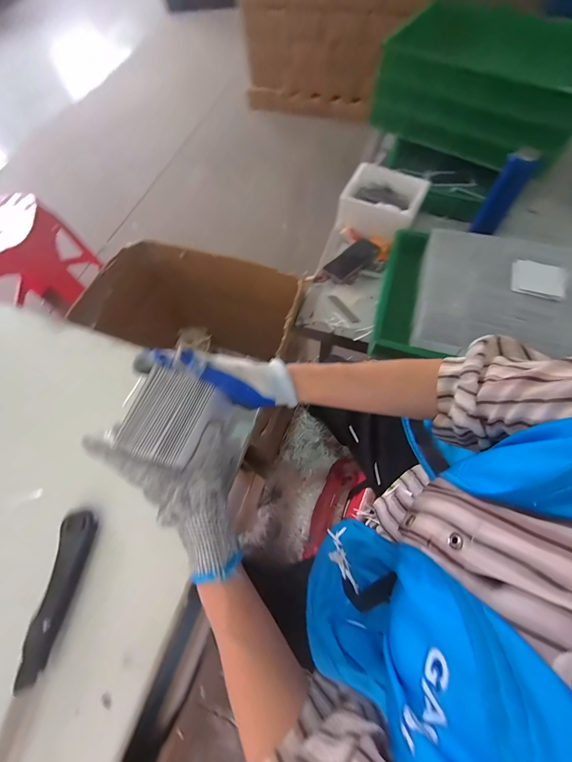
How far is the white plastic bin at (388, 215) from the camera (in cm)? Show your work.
Opposite edges: (341, 192), (416, 215)
Physical size ≈ 21.4 cm
Apparent size = √((416 − 341)² + (215 − 192)²) = 78 px
Focal length ≈ 310 px
Distance from the camera = focal length × physical size ÷ apparent size = 310 × 21.4 ÷ 78 = 85.1 cm
